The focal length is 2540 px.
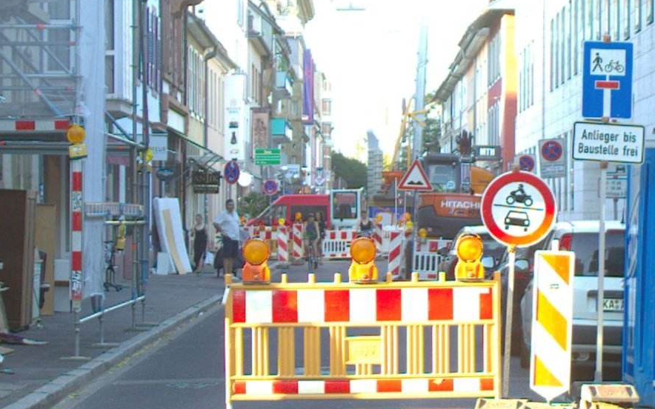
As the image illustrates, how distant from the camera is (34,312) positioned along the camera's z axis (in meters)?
31.3

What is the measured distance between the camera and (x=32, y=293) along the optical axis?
103 ft

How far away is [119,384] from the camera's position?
24.9 meters

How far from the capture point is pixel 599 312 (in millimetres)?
19256

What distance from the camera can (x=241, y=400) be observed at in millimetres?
22306

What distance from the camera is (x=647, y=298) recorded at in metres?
21.5

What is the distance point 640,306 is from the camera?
23136mm
